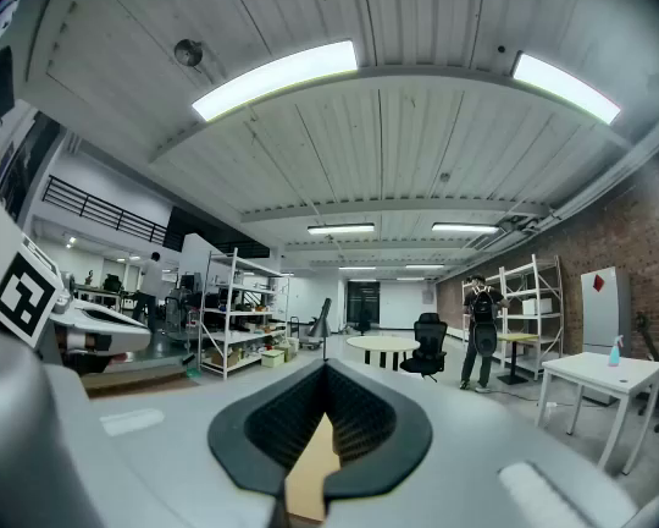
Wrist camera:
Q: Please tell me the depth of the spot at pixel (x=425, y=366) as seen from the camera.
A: ~199 centimetres.
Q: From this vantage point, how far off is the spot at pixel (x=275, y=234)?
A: ~427 centimetres.
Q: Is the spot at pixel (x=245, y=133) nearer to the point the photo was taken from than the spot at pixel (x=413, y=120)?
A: No.
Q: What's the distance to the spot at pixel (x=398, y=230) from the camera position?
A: ~376 centimetres.
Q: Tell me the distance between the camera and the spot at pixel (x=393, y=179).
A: ~222 centimetres.
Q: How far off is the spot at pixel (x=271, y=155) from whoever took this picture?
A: ~191 centimetres.
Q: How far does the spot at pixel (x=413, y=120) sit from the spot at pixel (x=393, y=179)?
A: ~89 centimetres.
